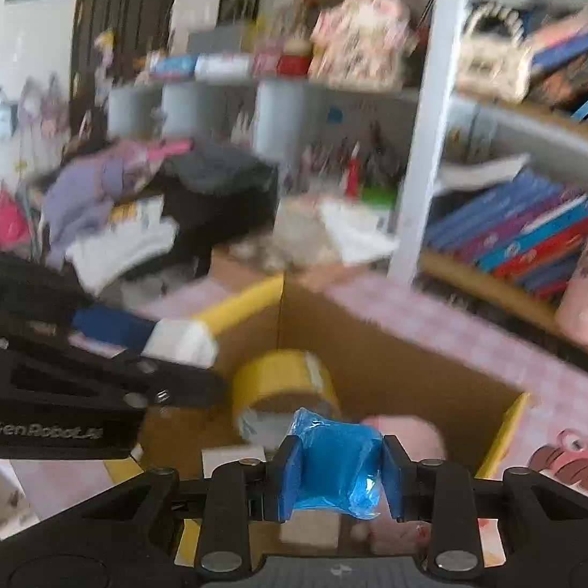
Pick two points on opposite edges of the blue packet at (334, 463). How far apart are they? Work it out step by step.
Actual size ≈ 3.2 cm
Endpoints: (329, 509), (339, 421)
Size in pixels = √((339 − 329)² + (509 − 421)²) = 89 px
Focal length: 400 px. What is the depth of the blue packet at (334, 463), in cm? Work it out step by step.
Depth = focal length × actual size / size in pixels = 400 × 3.2 / 89 = 14.4 cm
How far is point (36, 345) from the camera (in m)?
0.092
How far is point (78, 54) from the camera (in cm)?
145.6
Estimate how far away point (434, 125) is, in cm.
50.0
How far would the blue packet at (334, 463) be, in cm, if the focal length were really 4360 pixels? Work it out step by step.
Depth = focal length × actual size / size in pixels = 4360 × 3.2 / 89 = 156.8 cm
